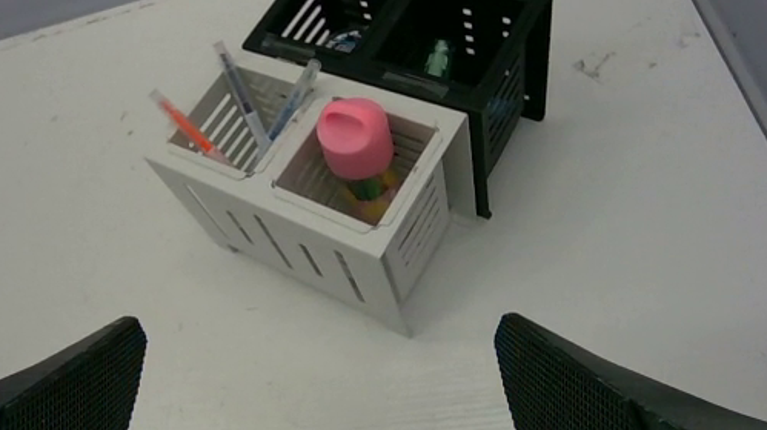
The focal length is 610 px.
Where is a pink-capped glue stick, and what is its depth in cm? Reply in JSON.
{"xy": [355, 142], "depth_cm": 34.3}
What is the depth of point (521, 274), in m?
0.438
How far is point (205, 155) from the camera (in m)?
0.414
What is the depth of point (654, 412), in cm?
8.3
